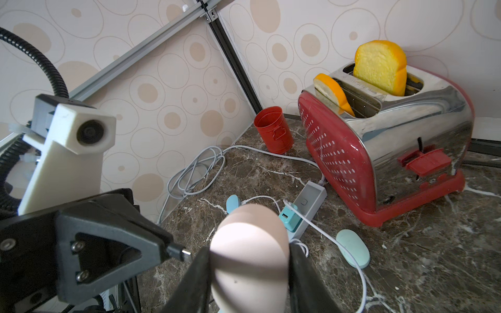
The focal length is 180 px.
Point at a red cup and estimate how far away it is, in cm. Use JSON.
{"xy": [275, 125], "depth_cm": 50.3}
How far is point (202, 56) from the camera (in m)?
0.65
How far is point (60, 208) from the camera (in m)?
0.13
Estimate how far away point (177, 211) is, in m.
0.64
